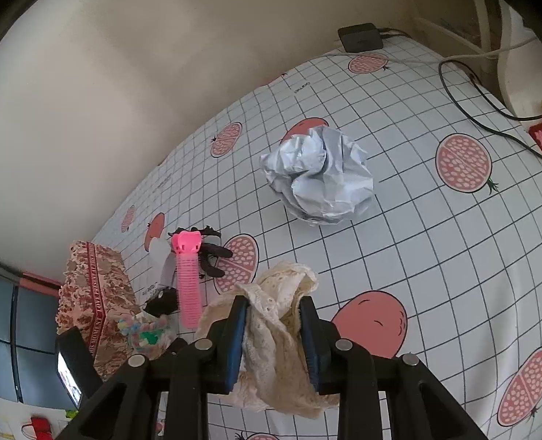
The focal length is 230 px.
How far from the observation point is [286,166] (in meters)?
0.169

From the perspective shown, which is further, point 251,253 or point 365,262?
point 251,253

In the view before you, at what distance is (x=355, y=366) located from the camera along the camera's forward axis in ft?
0.185

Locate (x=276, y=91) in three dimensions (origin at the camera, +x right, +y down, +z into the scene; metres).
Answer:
(0.009, -0.216, 0.332)

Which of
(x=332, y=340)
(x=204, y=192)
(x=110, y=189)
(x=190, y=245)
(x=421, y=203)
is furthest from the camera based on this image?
(x=110, y=189)

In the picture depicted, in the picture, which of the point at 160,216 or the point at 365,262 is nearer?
the point at 365,262

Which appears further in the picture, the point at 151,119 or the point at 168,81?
the point at 151,119

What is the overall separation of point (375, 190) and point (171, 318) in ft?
0.938

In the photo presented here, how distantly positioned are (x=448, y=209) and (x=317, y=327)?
0.504ft

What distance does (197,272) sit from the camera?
22.6cm

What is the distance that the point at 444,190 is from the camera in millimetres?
150

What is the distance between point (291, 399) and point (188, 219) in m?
0.285

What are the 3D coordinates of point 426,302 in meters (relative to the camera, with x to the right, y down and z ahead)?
(0.116, 0.058, 0.129)

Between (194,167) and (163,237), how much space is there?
13.0 cm

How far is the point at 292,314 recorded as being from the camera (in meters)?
0.102

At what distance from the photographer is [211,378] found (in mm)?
57

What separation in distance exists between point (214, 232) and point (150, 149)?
1.292 feet

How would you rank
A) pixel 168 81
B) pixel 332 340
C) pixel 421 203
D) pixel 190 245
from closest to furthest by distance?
pixel 332 340 < pixel 421 203 < pixel 190 245 < pixel 168 81

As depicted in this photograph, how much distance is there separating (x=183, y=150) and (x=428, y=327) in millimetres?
470

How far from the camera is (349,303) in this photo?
16.1 cm

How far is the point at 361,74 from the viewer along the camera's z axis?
0.252 meters

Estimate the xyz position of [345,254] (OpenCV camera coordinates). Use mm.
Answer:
(62, 28, 180)

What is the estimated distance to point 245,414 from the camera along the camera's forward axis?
158 millimetres
